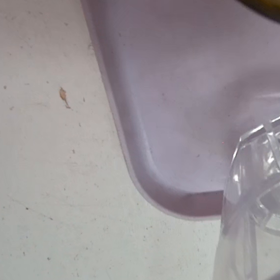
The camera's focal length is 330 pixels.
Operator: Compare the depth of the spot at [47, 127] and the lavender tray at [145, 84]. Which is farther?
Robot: spot at [47, 127]
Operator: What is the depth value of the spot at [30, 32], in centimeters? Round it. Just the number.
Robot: 17
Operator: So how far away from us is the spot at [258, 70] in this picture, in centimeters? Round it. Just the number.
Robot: 15
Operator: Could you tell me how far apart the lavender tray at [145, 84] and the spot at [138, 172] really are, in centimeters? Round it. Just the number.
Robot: 4
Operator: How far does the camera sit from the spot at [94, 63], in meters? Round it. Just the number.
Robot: 0.17
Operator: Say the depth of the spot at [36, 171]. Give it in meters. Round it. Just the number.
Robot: 0.21
